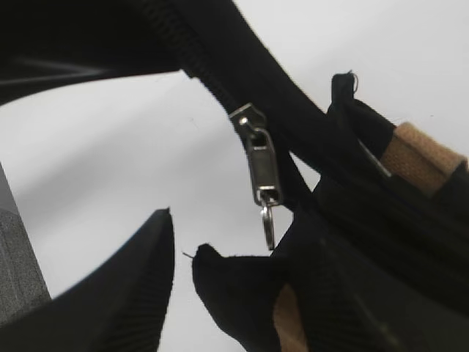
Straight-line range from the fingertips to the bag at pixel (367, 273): 2 in.
